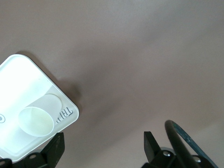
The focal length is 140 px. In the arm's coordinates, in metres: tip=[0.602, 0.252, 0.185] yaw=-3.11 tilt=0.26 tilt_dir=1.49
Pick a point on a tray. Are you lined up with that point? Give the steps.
Tray: at (14, 73)
Where the gripper would land: (109, 81)
Offset right in the picture ≈ -0.233 m
Offset up in the picture ≈ 0.022 m
Picture right, in the arm's axes = (cos(yaw), sin(yaw)) = (cos(-3.11), sin(-3.11)) = (-1.000, -0.032)
Picture up, in the arm's axes = (-sin(yaw), cos(yaw)) = (0.032, -1.000)
Move = offset right × picture right + offset up × picture up = -0.233 × (-1.000, -0.032) + 0.022 × (0.032, -1.000) = (0.234, -0.015) m
New position = tip + move = (0.602, 0.252) + (0.234, -0.015) = (0.836, 0.237) m
Length of the move = √(0.234² + (-0.015)²) = 0.234 m
Lined up (within 0.02 m)? 0.234 ≥ 0.02, so no
